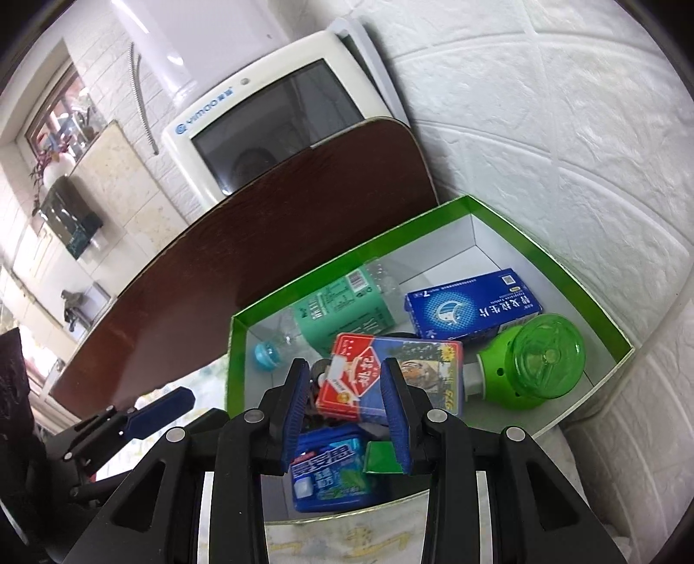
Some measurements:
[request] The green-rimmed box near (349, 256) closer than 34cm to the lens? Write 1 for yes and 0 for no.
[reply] 1
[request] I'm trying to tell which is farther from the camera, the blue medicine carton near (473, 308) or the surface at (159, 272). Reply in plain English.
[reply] The surface at (159, 272) is the more distant one.
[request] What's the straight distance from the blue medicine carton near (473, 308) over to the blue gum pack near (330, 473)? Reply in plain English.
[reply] It's about 15.6cm.
